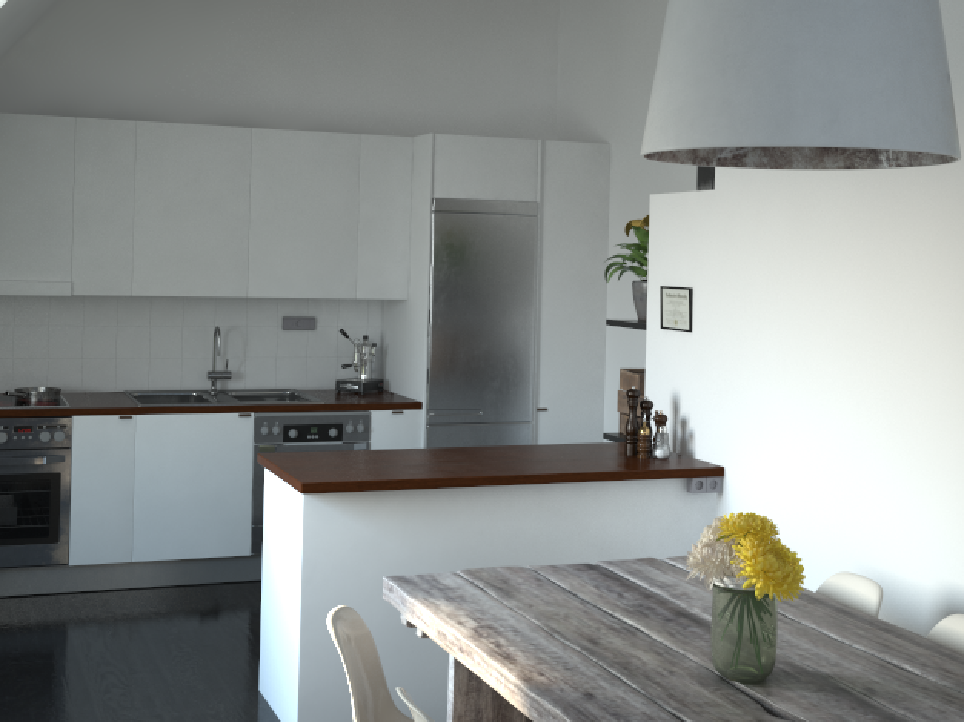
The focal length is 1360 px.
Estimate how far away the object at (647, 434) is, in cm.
550.2
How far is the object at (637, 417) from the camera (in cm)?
558.4
